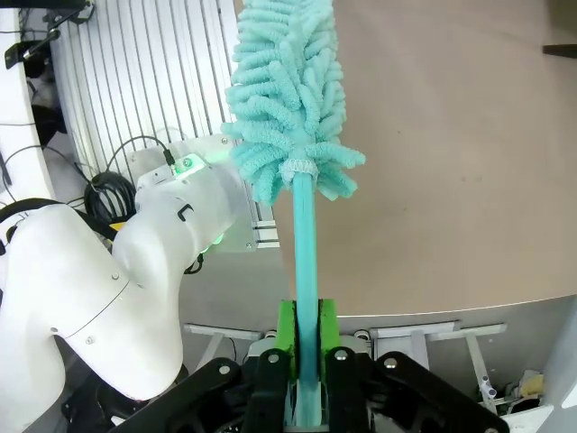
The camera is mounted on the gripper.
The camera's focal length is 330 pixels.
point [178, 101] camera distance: 509 mm.
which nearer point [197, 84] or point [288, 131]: Point [288, 131].
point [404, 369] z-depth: 91 mm.
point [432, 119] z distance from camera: 350 mm.
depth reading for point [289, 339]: 113 mm.
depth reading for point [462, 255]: 415 mm.
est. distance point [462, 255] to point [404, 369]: 391 mm.
